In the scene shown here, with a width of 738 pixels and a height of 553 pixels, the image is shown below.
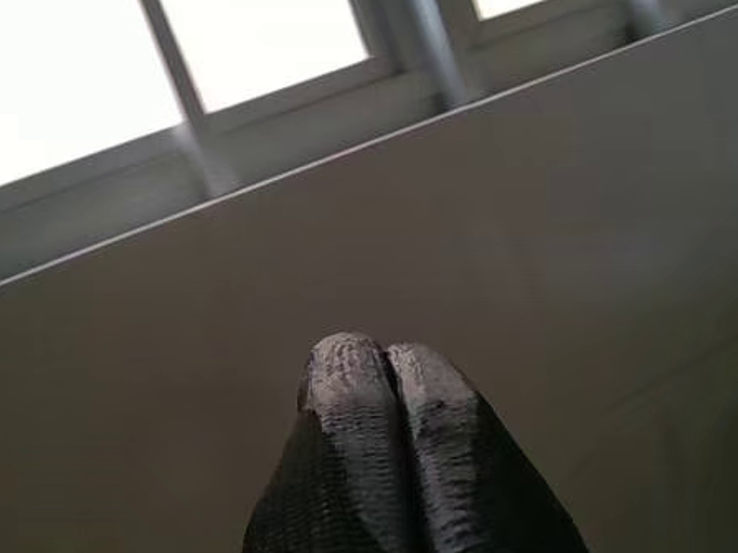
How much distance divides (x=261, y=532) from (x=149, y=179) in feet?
1.407

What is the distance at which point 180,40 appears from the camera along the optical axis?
48.9 centimetres

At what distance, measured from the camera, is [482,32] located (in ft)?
1.748

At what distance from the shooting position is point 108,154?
450 millimetres

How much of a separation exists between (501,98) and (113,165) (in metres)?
0.262

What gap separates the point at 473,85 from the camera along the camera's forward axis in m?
0.530

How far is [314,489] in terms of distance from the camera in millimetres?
64

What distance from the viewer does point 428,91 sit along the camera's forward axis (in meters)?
0.523

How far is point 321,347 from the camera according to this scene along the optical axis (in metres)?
0.092

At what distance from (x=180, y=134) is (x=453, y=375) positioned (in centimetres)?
42.3

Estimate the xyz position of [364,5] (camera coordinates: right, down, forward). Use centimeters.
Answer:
(-0.4, -20.6, 52.2)

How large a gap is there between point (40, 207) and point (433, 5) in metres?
0.319

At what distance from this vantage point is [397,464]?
0.067 metres

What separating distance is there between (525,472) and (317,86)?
46.9cm

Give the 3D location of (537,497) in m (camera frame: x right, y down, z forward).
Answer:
(0.016, 0.021, 0.065)

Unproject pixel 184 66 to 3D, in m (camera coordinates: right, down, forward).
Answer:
(-0.135, -0.152, 0.489)

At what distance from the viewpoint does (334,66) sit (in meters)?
0.514
